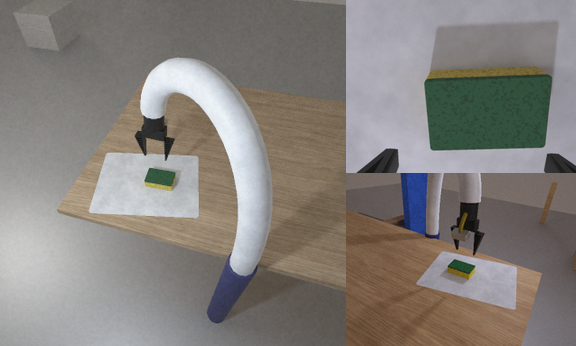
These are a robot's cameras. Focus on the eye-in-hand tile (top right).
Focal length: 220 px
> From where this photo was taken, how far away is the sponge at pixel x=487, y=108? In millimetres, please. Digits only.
185
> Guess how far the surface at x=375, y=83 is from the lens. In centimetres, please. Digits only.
21.4
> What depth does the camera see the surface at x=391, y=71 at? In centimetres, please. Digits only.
21.1
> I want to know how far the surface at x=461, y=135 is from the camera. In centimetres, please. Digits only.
19.3
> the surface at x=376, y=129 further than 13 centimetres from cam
Yes
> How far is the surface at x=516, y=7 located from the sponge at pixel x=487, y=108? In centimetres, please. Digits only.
9.3
